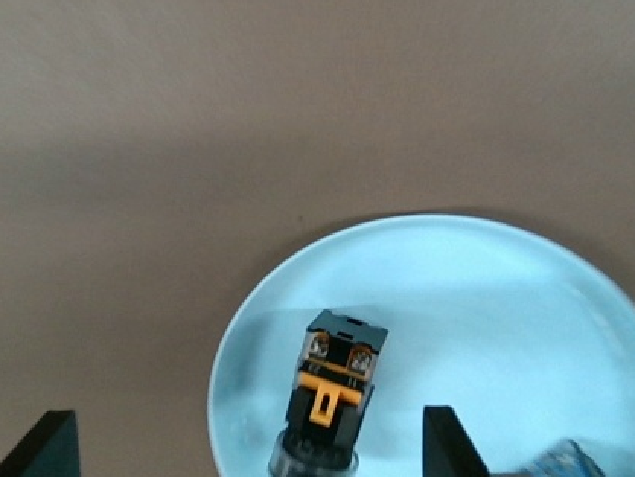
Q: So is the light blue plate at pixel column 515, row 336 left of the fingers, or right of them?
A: Right
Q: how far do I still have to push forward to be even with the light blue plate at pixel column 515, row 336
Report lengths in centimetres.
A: 7.9 cm
